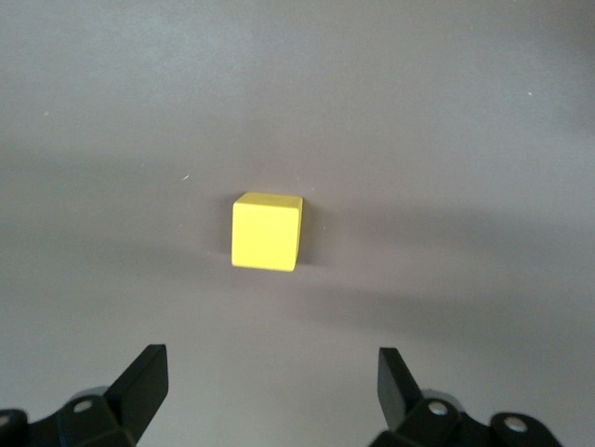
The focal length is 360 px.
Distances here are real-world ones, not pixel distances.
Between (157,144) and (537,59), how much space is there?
12.05 inches

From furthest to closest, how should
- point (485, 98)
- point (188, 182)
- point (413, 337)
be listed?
point (413, 337)
point (188, 182)
point (485, 98)

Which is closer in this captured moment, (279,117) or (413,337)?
(279,117)

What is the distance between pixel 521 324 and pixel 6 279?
0.496 meters

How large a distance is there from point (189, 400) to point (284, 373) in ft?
0.358

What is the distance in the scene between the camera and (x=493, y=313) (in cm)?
32.3

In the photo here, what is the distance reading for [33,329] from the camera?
1.209 feet

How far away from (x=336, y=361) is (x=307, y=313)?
0.194 ft

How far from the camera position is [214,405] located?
377 mm

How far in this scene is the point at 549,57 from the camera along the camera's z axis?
0.867 ft

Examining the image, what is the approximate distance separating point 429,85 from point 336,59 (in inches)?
2.96

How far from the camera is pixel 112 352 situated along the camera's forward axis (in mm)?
368

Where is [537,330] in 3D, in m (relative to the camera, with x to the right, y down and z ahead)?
(0.217, 0.096, 0.324)

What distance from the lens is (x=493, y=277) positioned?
1.030ft

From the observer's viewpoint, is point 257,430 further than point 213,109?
Yes

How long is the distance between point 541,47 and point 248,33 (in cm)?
21.9

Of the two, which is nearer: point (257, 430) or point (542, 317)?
point (542, 317)

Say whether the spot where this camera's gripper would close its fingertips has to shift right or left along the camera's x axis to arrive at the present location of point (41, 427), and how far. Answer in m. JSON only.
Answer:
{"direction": "left", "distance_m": 0.064}

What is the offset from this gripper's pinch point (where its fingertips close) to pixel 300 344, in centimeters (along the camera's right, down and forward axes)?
(1.2, 5.5, 18.4)

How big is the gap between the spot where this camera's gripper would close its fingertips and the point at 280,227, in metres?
0.122

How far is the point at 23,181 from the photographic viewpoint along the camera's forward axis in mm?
324

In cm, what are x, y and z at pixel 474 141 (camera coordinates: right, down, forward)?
(13.9, -6.7, 28.4)

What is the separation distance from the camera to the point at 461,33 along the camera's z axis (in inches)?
10.41

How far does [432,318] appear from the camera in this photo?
1.081ft

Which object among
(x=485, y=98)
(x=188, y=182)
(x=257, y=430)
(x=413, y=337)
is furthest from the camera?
(x=257, y=430)

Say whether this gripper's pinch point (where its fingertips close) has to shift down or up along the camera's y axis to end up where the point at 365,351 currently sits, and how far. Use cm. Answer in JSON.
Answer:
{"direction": "down", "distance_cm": 6.2}

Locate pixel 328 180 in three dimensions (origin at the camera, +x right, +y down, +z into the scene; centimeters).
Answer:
(2.4, -3.7, 30.2)
